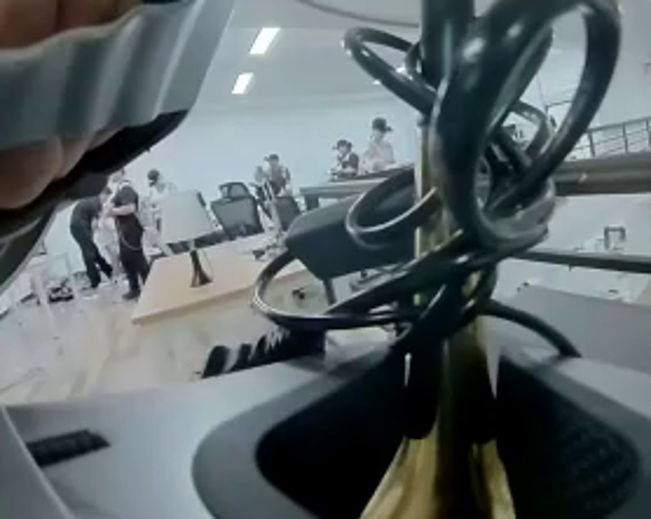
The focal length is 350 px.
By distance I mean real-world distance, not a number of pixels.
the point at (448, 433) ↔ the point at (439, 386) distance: 1.8 centimetres.
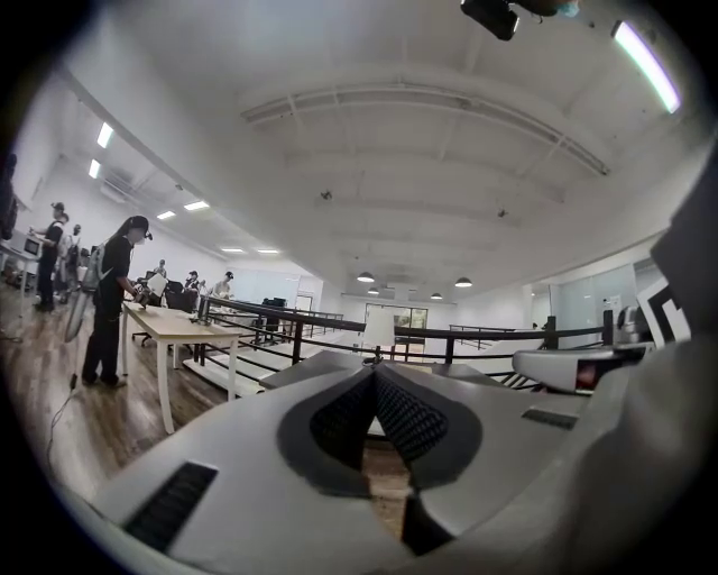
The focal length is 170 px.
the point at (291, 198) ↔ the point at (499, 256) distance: 611.8 centimetres.
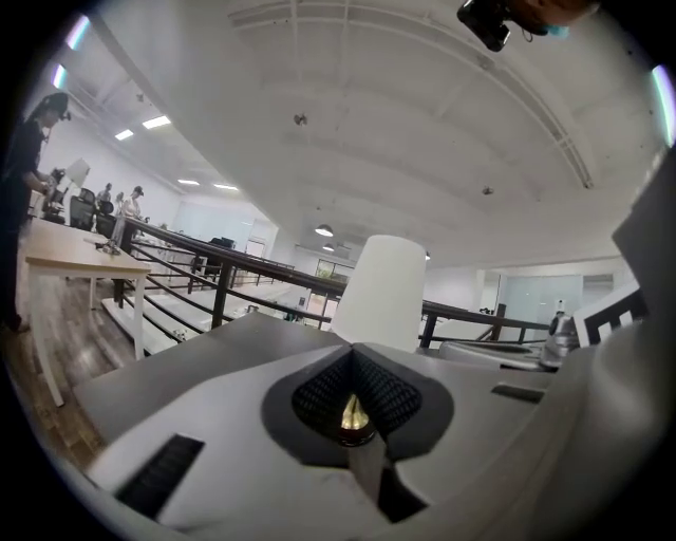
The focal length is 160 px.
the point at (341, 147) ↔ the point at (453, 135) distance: 202.1 centimetres.
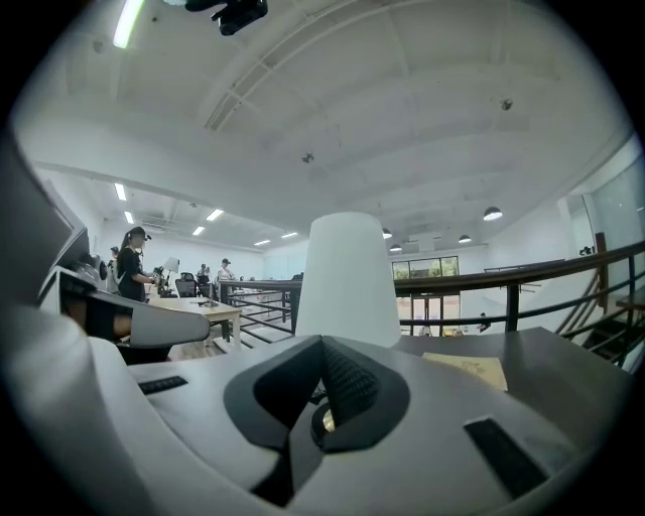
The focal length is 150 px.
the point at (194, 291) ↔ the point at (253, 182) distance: 242.9 centimetres.
